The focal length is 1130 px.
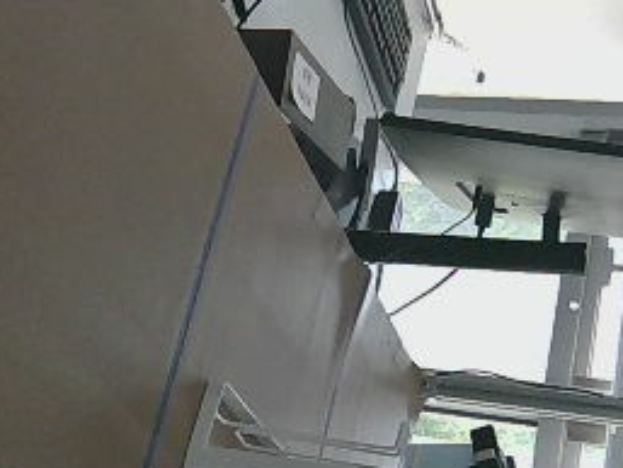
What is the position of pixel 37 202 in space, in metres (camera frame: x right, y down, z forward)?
(-0.158, -0.018, 0.649)

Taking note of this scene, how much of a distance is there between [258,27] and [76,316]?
58.3 cm

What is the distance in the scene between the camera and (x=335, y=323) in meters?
1.204

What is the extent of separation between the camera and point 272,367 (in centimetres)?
103.8

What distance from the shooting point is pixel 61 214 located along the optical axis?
0.675 metres

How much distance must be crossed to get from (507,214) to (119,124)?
2.792 feet

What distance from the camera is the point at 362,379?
1.324 m

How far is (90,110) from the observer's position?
0.696m

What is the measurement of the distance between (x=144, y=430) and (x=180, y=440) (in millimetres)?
65

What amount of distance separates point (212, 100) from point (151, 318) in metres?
0.179

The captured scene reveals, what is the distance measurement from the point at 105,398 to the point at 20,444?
10.0 centimetres

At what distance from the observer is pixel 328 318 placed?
1.184 meters

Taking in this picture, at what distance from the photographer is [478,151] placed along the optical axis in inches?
47.19

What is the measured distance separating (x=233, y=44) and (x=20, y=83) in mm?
294

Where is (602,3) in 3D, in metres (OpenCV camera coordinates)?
(0.706, -0.558, 2.784)

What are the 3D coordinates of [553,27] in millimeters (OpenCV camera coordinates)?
(617, -523, 2912)

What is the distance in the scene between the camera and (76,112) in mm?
681

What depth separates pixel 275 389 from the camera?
1050mm
